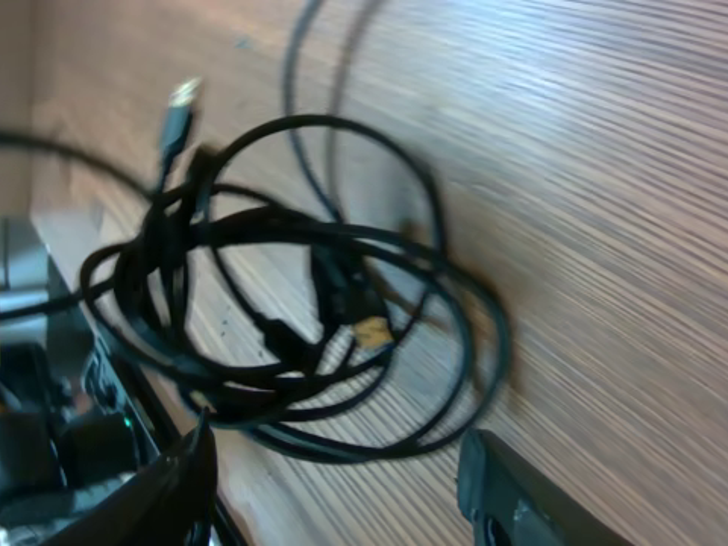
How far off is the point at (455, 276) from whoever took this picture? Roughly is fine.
Approximately 22 centimeters.
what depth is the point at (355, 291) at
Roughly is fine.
Approximately 21 centimeters.
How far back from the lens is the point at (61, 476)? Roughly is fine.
Approximately 40 centimeters.
